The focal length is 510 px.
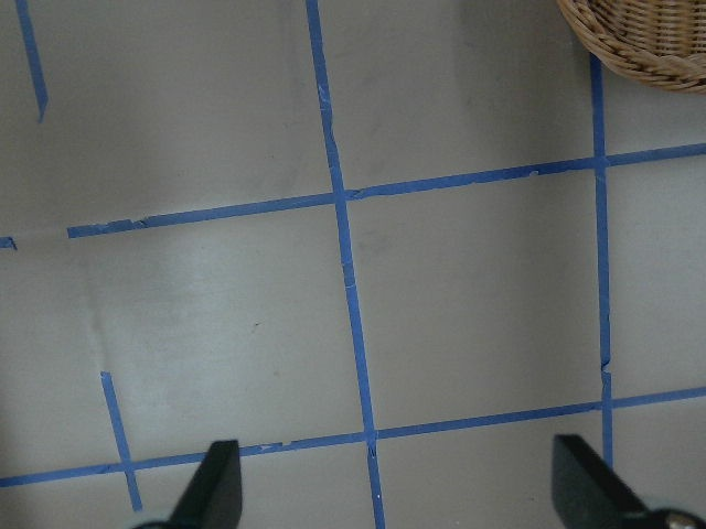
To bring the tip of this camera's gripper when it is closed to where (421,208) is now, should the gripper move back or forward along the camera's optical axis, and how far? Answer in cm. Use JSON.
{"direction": "forward", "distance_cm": 30.4}

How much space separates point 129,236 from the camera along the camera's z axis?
0.465 m

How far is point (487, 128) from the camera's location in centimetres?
45.0

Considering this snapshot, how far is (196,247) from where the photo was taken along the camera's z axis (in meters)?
0.468

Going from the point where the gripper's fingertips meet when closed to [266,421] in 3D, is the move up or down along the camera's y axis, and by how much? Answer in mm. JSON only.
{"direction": "down", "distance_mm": 97}

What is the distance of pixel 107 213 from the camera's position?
0.460 metres

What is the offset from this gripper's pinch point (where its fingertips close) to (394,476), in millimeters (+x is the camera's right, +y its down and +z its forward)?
(28, 157, 359)

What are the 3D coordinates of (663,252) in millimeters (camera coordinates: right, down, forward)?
(287, -11, 476)

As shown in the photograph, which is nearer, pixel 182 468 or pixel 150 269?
pixel 150 269

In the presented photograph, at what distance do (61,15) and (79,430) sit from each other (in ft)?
1.249

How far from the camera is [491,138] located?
45.2cm

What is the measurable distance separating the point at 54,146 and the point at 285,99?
20.6 centimetres

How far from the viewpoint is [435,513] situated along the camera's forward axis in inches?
20.80

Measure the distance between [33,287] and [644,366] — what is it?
1.922ft

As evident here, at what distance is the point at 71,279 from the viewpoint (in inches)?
18.60

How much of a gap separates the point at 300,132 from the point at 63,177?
0.703 feet

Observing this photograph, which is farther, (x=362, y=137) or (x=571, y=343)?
(x=571, y=343)

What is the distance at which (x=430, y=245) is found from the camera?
0.471 metres

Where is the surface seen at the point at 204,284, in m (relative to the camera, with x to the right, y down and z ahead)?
(-0.139, 0.019, 0.475)

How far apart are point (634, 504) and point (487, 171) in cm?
37.7

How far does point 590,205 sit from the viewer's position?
1.529ft

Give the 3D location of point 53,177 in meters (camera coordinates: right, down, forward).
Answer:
(-0.267, -0.077, 0.453)

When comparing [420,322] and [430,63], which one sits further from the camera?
[420,322]

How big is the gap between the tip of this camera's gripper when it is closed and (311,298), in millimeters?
324

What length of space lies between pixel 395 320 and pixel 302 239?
0.379ft
